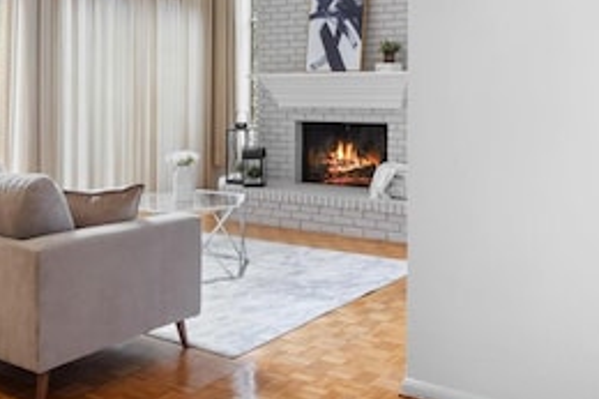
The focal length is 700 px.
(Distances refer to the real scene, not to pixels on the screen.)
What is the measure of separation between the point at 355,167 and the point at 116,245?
11.7 feet

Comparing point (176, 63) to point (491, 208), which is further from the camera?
point (176, 63)

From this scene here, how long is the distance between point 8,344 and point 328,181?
12.7ft

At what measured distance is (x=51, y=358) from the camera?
269 cm

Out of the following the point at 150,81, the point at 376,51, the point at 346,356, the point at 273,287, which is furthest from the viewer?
the point at 150,81

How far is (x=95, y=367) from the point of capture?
3.11 metres

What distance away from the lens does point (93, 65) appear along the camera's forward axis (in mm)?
6324

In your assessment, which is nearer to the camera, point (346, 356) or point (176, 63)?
point (346, 356)

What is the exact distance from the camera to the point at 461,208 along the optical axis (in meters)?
2.47

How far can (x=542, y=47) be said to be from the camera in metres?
2.19

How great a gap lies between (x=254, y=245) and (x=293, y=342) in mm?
2059

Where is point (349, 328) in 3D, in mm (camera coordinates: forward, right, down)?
(3497, 253, 606)

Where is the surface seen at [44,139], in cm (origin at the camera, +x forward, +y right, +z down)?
(596, -204, -52)

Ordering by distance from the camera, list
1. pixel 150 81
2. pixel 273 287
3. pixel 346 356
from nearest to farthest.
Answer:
pixel 346 356
pixel 273 287
pixel 150 81

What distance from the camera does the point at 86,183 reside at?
645 cm

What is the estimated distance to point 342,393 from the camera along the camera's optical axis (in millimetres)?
2773

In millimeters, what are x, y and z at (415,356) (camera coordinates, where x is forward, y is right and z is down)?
(2668, 440, 568)

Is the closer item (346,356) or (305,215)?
(346,356)

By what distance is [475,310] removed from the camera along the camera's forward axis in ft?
8.15

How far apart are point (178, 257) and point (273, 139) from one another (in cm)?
353

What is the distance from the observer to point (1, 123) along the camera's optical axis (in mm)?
5746

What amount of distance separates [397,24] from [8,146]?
3.24 m

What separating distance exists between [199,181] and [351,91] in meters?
2.36
